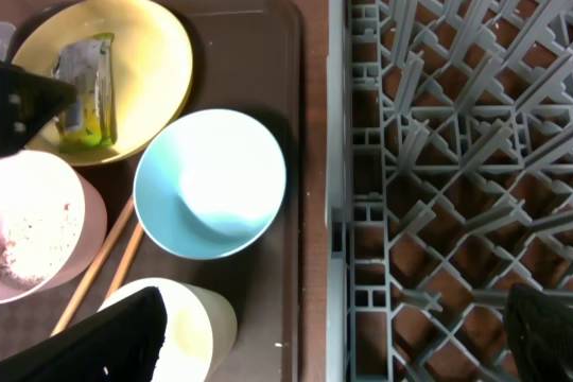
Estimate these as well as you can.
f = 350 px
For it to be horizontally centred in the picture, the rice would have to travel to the right.
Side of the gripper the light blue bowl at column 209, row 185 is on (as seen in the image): left
